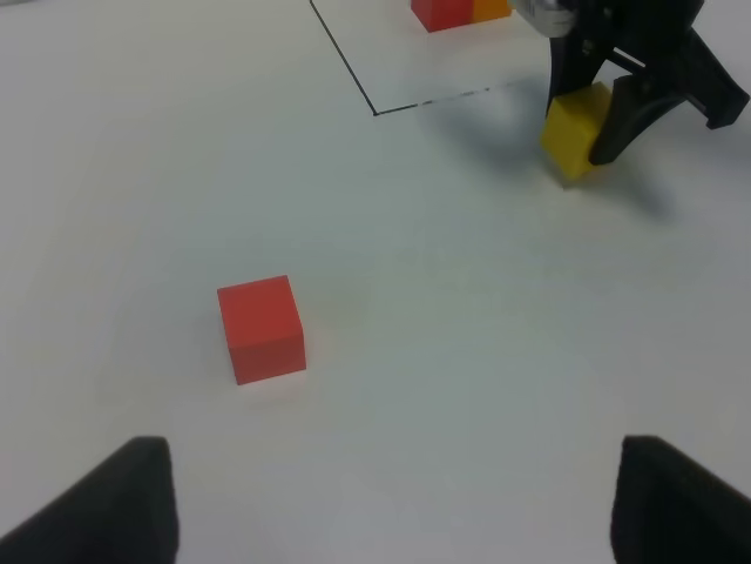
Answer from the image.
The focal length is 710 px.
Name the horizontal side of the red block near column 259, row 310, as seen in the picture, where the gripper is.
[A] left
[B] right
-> [B] right
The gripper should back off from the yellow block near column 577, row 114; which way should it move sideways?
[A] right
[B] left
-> [B] left
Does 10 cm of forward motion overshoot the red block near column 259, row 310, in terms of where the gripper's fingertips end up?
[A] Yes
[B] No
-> [B] No
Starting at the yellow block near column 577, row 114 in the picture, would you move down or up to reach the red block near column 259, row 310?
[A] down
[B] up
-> [A] down
